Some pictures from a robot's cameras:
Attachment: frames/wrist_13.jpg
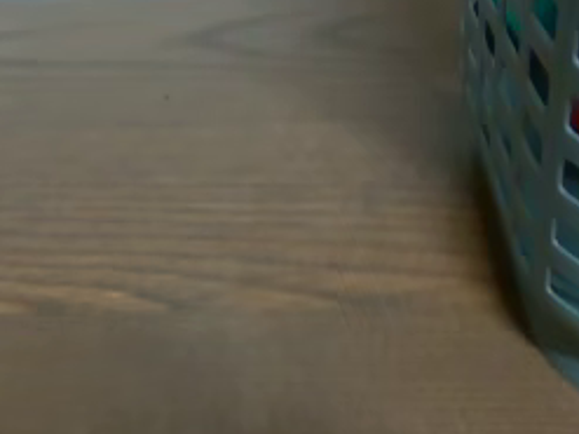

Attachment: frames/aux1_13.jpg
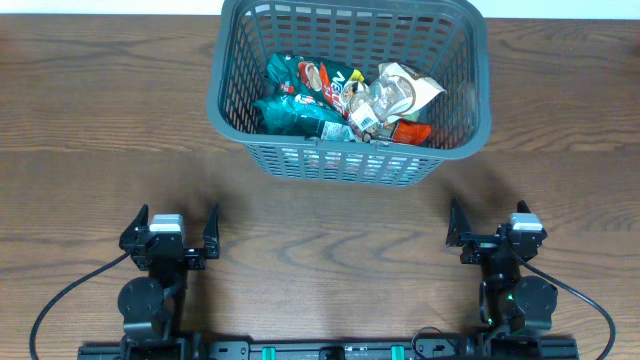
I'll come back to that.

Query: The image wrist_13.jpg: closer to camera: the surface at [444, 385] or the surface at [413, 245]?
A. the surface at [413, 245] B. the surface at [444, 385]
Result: B
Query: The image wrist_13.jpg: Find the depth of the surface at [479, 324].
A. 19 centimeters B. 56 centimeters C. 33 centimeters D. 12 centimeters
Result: C
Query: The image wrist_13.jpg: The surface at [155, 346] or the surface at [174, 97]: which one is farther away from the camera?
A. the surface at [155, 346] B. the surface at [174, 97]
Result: B
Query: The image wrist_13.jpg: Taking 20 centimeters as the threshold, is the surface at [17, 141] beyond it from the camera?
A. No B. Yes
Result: B
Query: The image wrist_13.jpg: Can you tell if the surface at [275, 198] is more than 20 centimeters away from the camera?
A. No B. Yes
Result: B
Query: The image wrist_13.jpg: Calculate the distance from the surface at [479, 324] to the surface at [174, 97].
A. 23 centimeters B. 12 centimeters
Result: A
